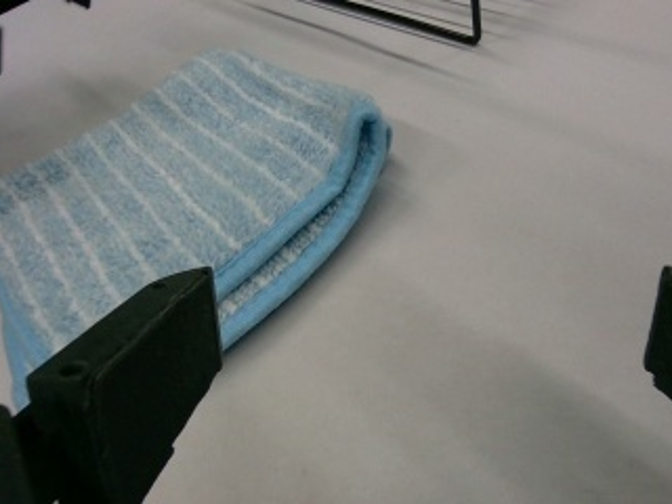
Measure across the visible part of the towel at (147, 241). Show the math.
Physical size ≈ 16.9 cm
Endpoints: (3, 331), (373, 102)
Apparent size = √((373 − 3)² + (331 − 102)²) = 435 px
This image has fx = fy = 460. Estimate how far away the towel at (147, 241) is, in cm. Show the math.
Depth = focal length × physical size ÷ apparent size = 460 × 16.9 ÷ 435 = 17.9 cm
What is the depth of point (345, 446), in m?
0.136
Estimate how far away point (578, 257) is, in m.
0.157
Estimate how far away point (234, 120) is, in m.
0.213
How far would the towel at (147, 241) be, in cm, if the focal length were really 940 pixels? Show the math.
Depth = focal length × physical size ÷ apparent size = 940 × 16.9 ÷ 435 = 36.5 cm
